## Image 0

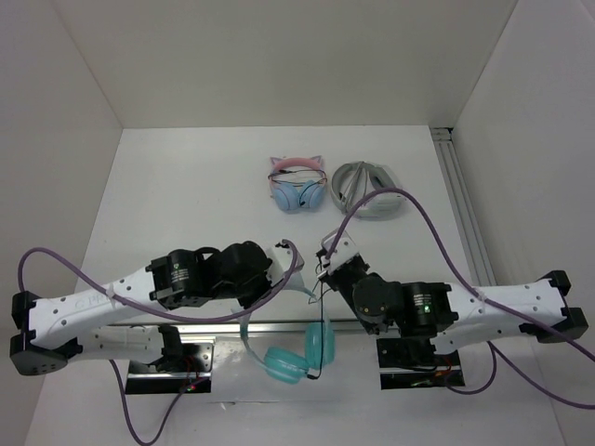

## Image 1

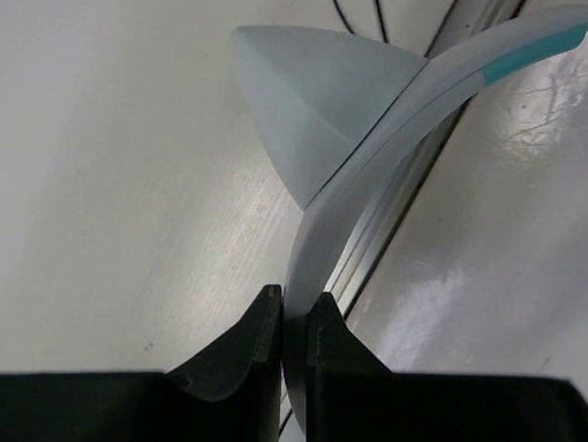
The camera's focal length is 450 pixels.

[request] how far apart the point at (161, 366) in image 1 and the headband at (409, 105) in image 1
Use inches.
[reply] That's roughly 12.5 inches.
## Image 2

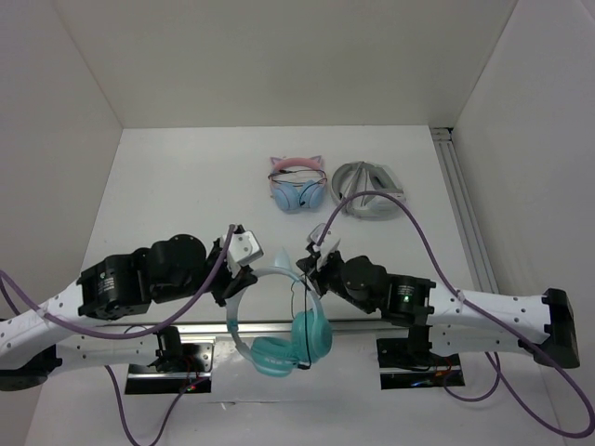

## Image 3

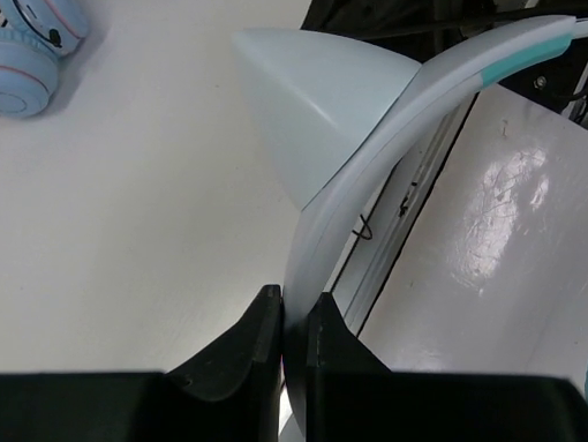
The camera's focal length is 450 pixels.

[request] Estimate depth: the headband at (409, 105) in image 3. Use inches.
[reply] 4.2 inches from the camera.
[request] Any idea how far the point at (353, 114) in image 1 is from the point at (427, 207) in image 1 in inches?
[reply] The distance is about 8.9 inches.
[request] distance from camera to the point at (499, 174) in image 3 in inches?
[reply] Maybe 16.9 inches.
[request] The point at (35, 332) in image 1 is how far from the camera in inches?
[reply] About 14.3 inches from the camera.
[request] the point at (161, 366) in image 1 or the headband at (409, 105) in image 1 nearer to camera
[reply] It's the headband at (409, 105) in image 1.
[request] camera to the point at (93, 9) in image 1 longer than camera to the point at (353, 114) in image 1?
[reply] Yes.
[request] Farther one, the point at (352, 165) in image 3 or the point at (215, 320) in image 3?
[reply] Farther: the point at (215, 320) in image 3
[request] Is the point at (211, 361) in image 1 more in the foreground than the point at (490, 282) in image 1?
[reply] Yes.
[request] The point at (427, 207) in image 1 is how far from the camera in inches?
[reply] Roughly 12.6 inches.
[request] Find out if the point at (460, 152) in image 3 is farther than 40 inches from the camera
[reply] No.
